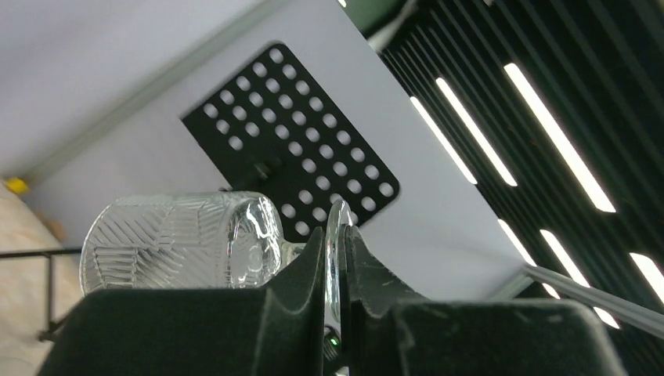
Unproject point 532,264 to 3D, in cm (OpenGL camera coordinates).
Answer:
(55.4, -21.6, -95.3)

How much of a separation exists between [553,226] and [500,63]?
1.503 m

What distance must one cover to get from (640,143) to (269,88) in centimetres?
200.3

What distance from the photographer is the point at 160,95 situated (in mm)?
887

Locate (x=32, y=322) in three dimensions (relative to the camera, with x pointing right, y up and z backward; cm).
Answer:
(-57.2, -25.2, -62.8)

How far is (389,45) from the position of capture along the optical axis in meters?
3.241

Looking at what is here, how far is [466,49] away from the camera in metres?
2.422

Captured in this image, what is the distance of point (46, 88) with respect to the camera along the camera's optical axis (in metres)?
0.654

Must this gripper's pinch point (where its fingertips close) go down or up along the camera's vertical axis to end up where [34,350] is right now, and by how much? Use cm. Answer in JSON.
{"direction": "down", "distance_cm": 27.1}

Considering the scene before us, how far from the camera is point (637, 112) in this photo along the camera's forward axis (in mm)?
1625

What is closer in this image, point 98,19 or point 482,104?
point 98,19

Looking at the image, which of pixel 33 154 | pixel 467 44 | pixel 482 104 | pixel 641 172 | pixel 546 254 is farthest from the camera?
pixel 546 254

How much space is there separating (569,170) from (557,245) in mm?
974

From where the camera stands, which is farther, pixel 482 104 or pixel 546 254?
pixel 546 254

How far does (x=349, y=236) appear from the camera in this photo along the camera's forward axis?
4.97 inches

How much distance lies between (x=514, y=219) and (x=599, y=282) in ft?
2.721

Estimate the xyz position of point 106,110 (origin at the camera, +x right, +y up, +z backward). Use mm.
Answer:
(-586, 196, -850)

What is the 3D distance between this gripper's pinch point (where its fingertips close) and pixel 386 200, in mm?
504

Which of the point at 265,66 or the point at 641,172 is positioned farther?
the point at 641,172

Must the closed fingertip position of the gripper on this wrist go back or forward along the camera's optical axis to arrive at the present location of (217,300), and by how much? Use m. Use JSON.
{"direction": "back", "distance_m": 0.115}

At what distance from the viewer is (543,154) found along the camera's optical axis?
2398 mm

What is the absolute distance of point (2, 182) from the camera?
0.789 m

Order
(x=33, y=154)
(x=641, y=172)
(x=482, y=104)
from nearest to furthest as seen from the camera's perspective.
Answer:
(x=33, y=154), (x=641, y=172), (x=482, y=104)

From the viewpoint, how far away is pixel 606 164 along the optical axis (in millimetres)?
1976

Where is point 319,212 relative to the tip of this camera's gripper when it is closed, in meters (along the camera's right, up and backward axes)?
(-0.034, -0.028, -0.505)

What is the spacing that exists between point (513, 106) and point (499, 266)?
175.0cm

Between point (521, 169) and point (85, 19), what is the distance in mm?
2896
